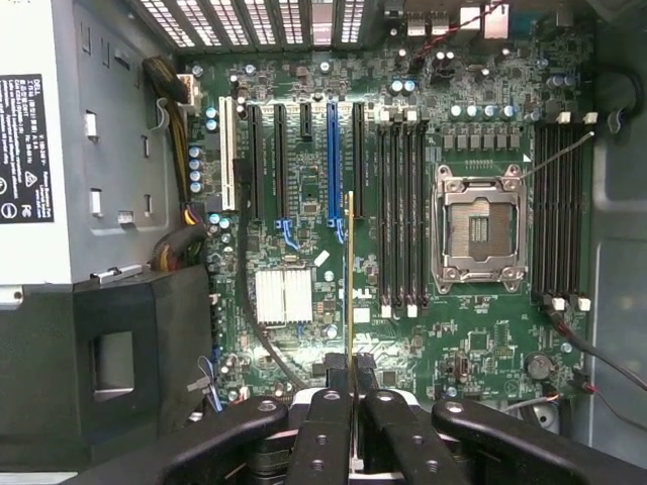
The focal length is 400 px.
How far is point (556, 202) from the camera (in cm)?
31.4
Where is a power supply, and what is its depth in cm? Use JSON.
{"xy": [35, 152], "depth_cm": 17.4}
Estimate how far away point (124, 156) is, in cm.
23.2
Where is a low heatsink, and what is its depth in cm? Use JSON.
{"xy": [283, 295], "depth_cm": 31.8}
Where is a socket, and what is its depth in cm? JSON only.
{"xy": [479, 227], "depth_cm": 31.7}
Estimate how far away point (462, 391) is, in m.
0.331
